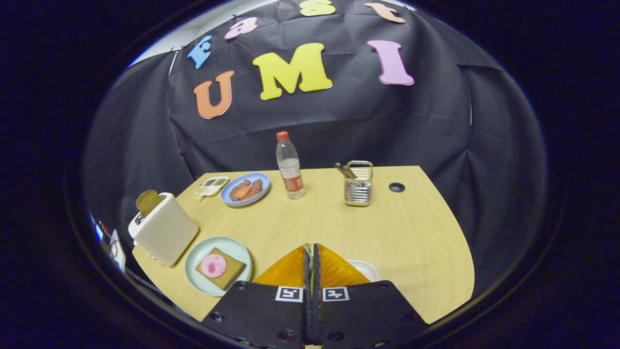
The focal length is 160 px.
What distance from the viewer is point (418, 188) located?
0.44 m

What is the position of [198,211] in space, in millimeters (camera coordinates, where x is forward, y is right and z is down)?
(484, -469, 155)

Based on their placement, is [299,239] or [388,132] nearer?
[299,239]

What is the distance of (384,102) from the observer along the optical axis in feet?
1.81

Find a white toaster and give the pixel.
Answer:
(164, 231)

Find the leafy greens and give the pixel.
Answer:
(311, 265)

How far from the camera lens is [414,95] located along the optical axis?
48.7 cm

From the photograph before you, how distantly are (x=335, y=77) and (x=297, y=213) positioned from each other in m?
0.65

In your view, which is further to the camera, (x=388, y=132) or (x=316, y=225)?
(x=388, y=132)

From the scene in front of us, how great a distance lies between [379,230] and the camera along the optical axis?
33.7cm

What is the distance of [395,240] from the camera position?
29.4 centimetres

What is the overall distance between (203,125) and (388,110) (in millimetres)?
1034

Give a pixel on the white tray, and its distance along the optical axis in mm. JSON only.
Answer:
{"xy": [366, 269], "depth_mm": 236}

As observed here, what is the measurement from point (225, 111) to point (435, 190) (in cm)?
106.5

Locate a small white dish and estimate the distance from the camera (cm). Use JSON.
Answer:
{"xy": [211, 186], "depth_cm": 62.3}

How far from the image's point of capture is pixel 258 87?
619 millimetres

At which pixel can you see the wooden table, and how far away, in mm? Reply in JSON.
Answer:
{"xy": [416, 242], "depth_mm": 271}

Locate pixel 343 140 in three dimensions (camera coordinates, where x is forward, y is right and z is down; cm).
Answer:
(69.9, 13.2, -20.0)

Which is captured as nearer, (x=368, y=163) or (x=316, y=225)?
(x=316, y=225)

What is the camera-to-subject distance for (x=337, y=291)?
0.202 feet

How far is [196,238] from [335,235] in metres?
0.43

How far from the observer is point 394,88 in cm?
50.0

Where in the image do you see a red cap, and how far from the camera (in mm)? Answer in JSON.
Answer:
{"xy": [282, 136], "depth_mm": 400}
